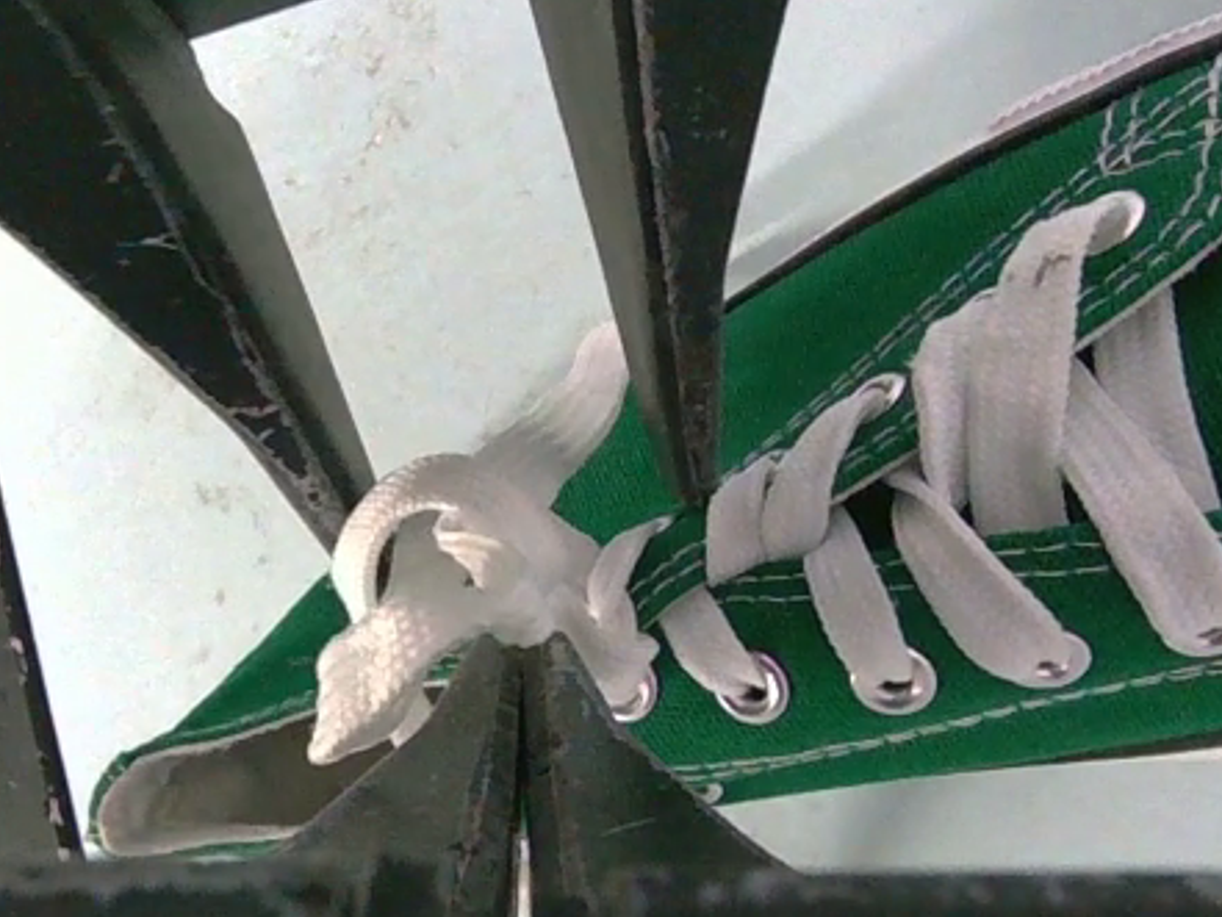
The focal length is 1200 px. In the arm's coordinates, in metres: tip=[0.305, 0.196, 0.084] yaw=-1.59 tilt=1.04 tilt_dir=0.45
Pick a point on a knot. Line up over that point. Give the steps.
Knot: pixel (519, 574)
Going straight down, the gripper lands at: (519, 657)
Error right in the image: about 0.005 m
Error up in the image: about 0.011 m
Image right, in the arm's axes = (cos(yaw), sin(yaw)) = (cos(-1.59), sin(-1.59)) = (-0.019, -1.000)
Image up, in the arm's axes = (-sin(yaw), cos(yaw)) = (1.000, -0.019)
Move = error right * image right + error up * image up = 0.005 * (-0.019, -1.000) + 0.011 * (1.000, -0.019) = (0.011, -0.005) m
Target = tip + move = (0.305, 0.196) + (0.011, -0.005) = (0.316, 0.191) m
Distance to move = sqrt(0.011^2 + (-0.005)^2) = 0.012 m
Already lined up (within 0.02 m)? 0.012 < 0.02, so yes
